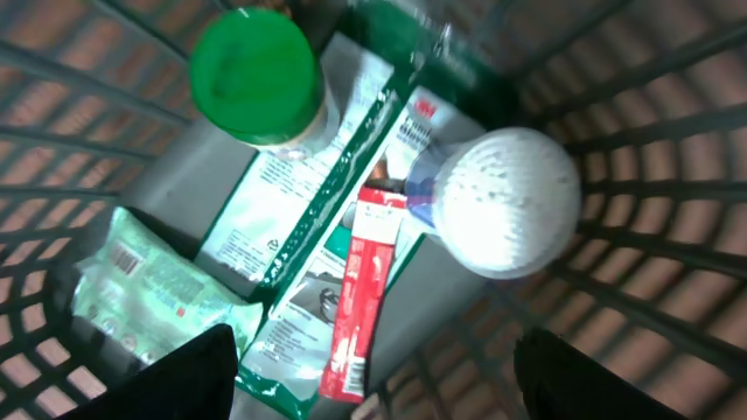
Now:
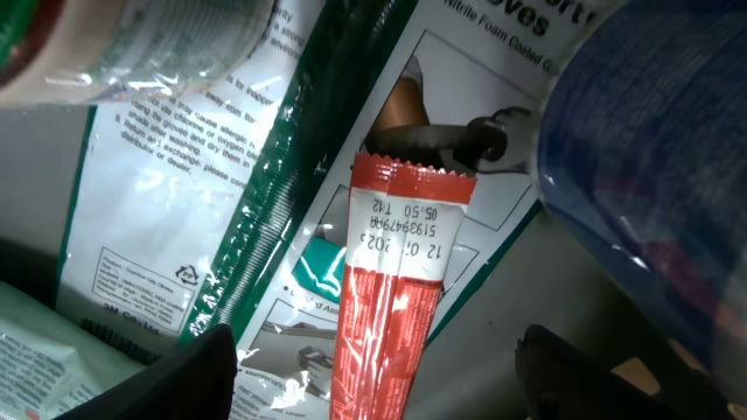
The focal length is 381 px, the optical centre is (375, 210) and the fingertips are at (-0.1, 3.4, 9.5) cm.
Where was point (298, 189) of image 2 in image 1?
[334, 203]
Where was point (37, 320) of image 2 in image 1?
[190, 264]
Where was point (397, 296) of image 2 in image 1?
[374, 252]
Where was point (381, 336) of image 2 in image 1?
[365, 273]
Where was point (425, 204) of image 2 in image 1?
[387, 208]
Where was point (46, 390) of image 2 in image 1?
[193, 296]
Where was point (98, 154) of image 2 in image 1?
[247, 184]
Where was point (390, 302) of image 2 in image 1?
[370, 255]
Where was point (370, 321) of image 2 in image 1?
[361, 265]
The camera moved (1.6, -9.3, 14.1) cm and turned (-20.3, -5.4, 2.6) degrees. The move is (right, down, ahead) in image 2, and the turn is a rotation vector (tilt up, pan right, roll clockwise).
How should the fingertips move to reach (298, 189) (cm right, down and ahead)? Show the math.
Match in image 1: (334, 203)
Lens distortion: small
Corrected for the turn = (334, 203) rotated by (20.3, 5.4, -2.6) degrees = (365, 63)
Shift in y = 63 - 189 = -126 px
Pixels from centre = 63 - 210 = -147 px
Depth = (focal length * move down - pixels from centre * move ahead) / shift = (381 * (-9.3) - (-147) * 14.1) / (-126) = (-3543.3 - (-2072.7)) / (-126) = -1470.6 / (-126) = 11.7 cm
Right of the camera = (x - centre x) * depth / focal length = (298 - 375) * 11.7 / 381 = -2.4 cm
Down from the camera = (y - centre y) * depth / focal length = (189 - 210) * 11.7 / 381 = -0.6 cm
From the fingertips = (right, down, depth) - fingertips = (-2.4, -0.6, 11.7) - (-0.1, 3.4, 9.5) = (-2.3, -4.0, 2.2) cm
Would the fingertips close on that exact spot? no
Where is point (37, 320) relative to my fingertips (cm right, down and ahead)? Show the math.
Match in image 1: (190, 264)
Lens distortion: small
Corrected for the turn = (190, 264) rotated by (20.3, 5.4, -2.6) degrees = (231, 135)
Shift in x = 231 - 37 = 194 px
Pixels from centre = 231 - 375 = -144 px
Depth = (focal length * move right - pixels from centre * move ahead) / shift = (381 * 1.6 - (-144) * 14.1) / 194 = (609.6 - (-2030.4)) / 194 = 2640 / 194 = 13.6 cm
Right of the camera: about -12.3 cm
Down from the camera: about 4.0 cm
From the fingertips = (right, down, depth) - fingertips = (-12.3, 4.0, 13.6) - (-0.1, 3.4, 9.5) = (-12.2, 0.6, 4.1) cm
Would the fingertips close on that exact spot? no
